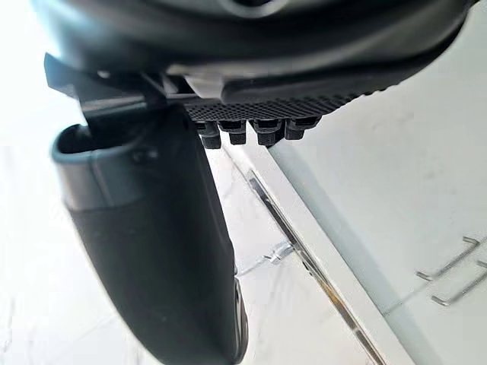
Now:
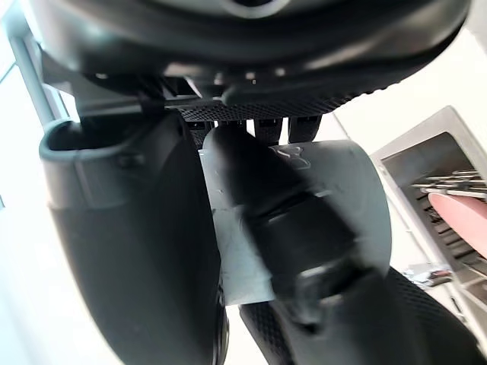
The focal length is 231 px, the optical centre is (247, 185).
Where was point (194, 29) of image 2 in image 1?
on the gripper
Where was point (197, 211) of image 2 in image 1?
on the gripper
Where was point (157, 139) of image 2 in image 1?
on the gripper
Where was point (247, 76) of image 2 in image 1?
on the gripper
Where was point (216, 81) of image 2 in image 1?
on the gripper
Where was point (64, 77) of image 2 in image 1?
on the gripper
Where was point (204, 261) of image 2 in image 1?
on the gripper
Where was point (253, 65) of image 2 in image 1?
on the gripper
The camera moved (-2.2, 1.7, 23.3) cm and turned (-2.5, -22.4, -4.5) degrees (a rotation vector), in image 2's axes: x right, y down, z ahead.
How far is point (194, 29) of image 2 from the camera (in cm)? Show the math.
Same point in image 1: it moves with the camera, so can't triangulate
Depth ~ 3.9 cm
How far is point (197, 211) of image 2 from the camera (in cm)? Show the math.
Same point in image 1: it moves with the camera, so can't triangulate
Depth ~ 6.1 cm
